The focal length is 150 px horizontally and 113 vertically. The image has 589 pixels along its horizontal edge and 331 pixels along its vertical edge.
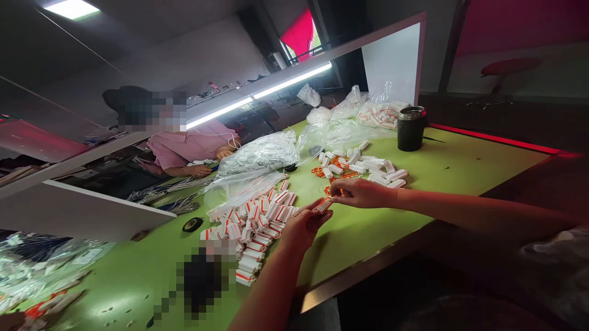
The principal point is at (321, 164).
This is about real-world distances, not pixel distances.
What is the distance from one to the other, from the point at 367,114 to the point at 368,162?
291mm

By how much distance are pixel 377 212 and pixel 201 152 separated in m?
1.084

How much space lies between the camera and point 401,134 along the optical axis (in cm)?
42.6

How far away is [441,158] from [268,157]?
54.4 cm

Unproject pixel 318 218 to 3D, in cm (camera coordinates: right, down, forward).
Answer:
(-0.6, 16.3, 34.2)

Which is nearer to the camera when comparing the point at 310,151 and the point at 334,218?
the point at 334,218

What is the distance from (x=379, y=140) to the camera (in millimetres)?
555

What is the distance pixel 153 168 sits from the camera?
202.0cm

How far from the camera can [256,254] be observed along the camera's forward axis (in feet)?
1.125

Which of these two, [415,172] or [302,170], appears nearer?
[415,172]

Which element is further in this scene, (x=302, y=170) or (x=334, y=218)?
(x=302, y=170)

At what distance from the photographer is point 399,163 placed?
1.432 ft

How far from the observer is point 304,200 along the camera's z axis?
0.443 meters

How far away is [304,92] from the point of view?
2.509 feet

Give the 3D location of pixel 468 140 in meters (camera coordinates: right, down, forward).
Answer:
(0.418, -0.092, 0.423)

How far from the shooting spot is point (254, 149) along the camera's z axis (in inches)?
23.41

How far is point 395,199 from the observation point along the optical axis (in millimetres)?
262

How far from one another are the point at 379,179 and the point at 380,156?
13.0 centimetres

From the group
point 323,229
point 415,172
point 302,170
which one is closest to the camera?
point 323,229

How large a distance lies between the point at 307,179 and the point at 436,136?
17.62 inches

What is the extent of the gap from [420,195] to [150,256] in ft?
2.736

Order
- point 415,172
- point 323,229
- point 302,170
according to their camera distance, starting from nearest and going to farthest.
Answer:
point 323,229
point 415,172
point 302,170

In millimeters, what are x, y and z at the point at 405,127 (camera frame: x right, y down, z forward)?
(228, -132, 403)
